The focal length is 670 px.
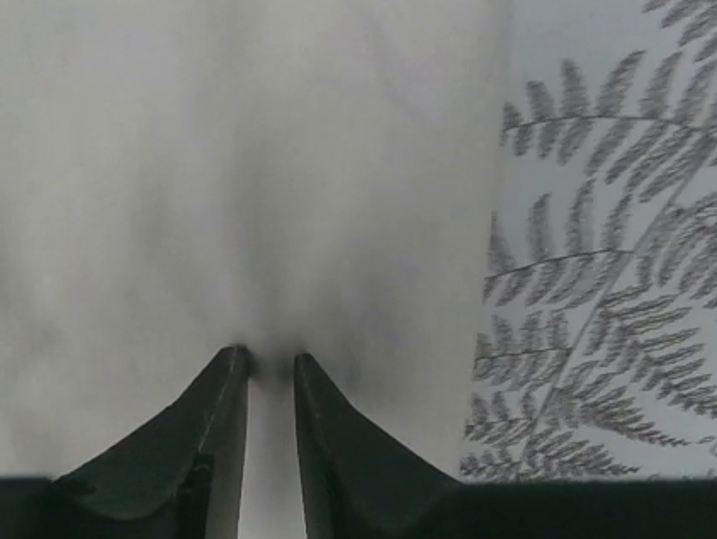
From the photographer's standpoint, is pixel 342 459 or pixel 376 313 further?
pixel 376 313

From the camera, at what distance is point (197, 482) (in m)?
0.075

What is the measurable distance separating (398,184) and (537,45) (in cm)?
3.3

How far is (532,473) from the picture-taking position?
0.167m

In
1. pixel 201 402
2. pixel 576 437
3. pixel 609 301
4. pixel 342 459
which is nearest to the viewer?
pixel 342 459

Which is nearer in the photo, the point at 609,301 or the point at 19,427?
the point at 609,301

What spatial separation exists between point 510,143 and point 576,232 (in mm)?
23

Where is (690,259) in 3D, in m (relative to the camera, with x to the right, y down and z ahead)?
(0.062, -0.002, 0.134)

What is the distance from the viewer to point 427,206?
128 millimetres

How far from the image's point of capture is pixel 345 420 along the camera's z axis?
100mm

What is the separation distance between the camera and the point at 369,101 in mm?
117

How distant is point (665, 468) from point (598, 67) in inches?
3.94

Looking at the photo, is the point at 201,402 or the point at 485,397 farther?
the point at 485,397

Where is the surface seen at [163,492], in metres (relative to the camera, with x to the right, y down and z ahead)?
(-0.021, 0.024, 0.069)

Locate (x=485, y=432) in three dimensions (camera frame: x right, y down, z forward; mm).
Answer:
(29, 38, 160)

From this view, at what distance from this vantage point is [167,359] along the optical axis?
0.149 meters

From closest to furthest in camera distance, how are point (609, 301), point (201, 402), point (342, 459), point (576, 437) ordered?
point (342, 459) → point (201, 402) → point (609, 301) → point (576, 437)

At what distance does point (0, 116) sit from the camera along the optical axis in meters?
0.117

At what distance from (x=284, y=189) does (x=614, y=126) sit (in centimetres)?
5.8

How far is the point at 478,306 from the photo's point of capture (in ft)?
0.460

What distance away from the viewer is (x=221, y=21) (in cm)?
10.9

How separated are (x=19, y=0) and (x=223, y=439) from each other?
0.265 ft

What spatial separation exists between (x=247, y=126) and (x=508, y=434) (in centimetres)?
9.4
